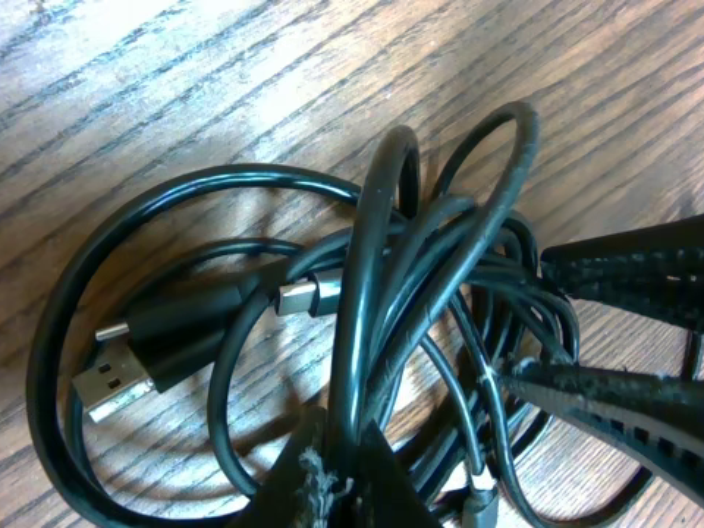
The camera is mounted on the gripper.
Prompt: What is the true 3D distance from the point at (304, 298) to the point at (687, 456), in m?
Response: That's roughly 0.095 meters.

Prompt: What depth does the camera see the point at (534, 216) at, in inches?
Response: About 6.0 inches from the camera.

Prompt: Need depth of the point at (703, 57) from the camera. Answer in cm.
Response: Around 17.2 centimeters.

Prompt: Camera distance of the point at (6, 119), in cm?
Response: 8.9 centimeters or so.

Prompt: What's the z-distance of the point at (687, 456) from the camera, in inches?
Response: Maybe 4.3 inches.

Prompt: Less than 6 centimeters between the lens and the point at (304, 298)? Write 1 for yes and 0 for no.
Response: 0

